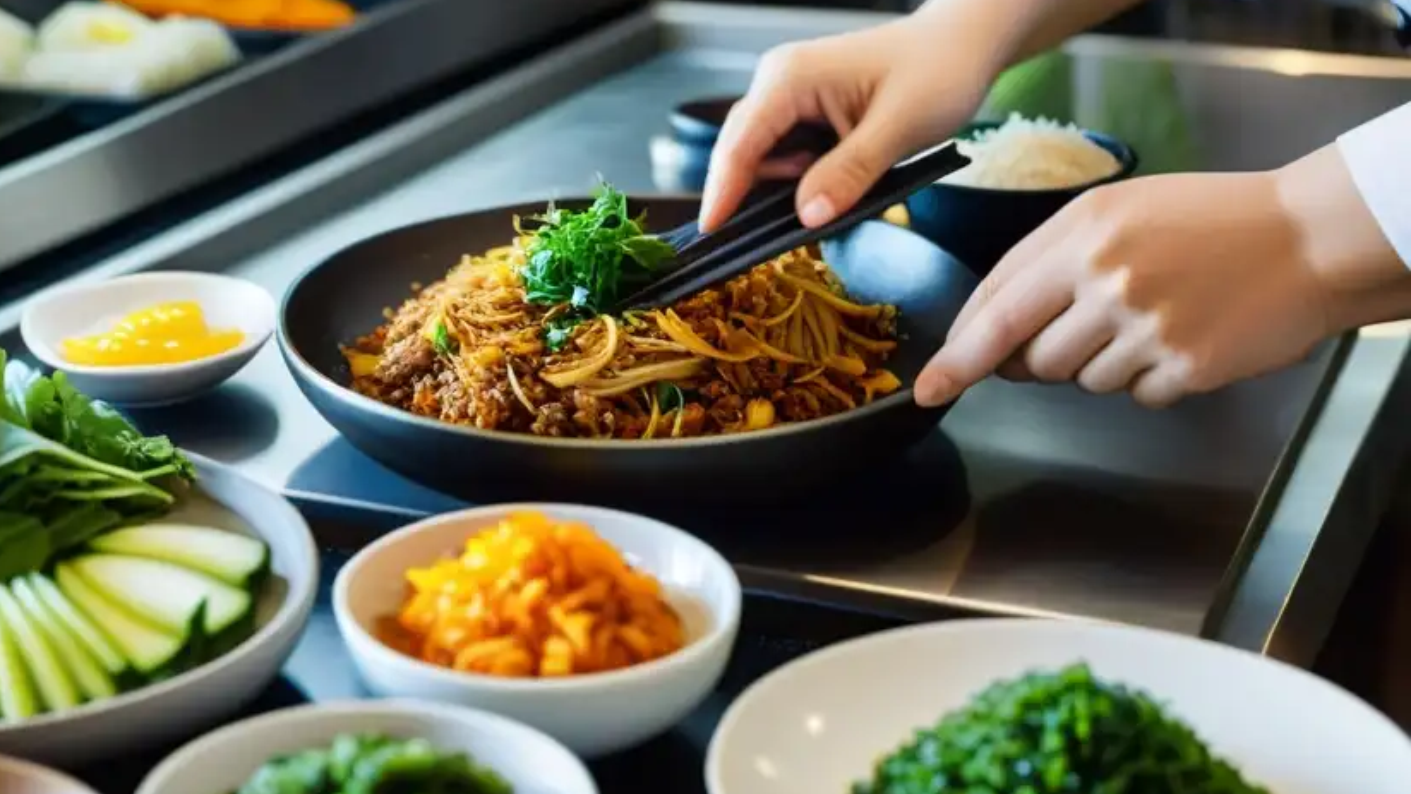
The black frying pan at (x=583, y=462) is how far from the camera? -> Depth: 1.31 m.
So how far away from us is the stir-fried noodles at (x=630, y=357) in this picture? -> About 1.40 m from the camera.
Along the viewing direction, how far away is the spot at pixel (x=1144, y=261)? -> Depth: 1.35 m.
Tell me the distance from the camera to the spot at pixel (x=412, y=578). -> Roughly 1.24 m from the viewpoint.
